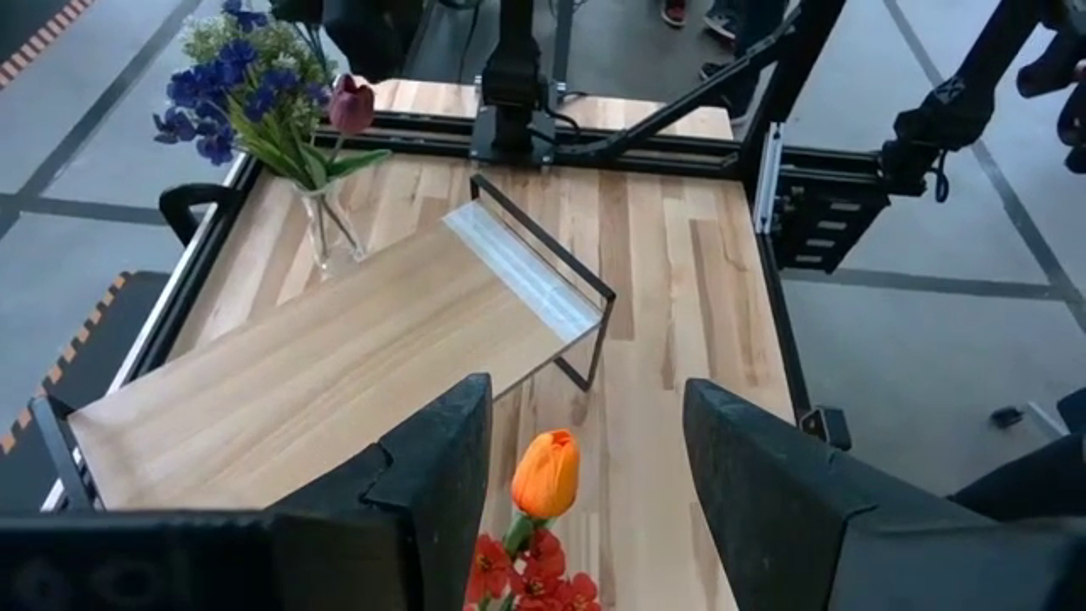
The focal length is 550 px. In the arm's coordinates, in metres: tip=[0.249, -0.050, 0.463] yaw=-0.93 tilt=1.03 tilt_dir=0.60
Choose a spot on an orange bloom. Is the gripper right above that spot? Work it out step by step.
Orange bloom: at (543, 472)
Spot straight below the gripper: below the image
Gap right in the image ≈ 0.001 m
Gap up in the image ≈ 0.053 m
Image right, in the arm's axes = (cos(yaw), sin(yaw)) = (cos(-0.93), sin(-0.93)) = (0.598, -0.802)
Image up, in the arm's axes = (-sin(yaw), cos(yaw)) = (0.802, 0.598)
Move = gap right × image right + gap up × image up = 0.001 × (0.598, -0.802) + 0.053 × (0.802, 0.598) = (0.043, 0.031) m
New position = tip + move = (0.249, -0.050) + (0.043, 0.031) = (0.292, -0.019) m
Length of the move = √(0.043² + 0.031²) = 0.053 m
Lined up (within 0.02 m)? 0.053 ≥ 0.02, so no
